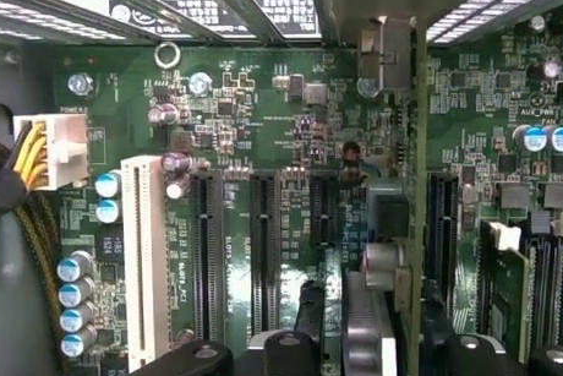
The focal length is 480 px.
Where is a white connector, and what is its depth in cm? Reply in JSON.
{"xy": [65, 127], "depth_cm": 15.3}
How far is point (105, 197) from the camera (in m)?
0.167
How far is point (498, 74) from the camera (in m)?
0.167
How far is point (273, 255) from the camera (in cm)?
17.1
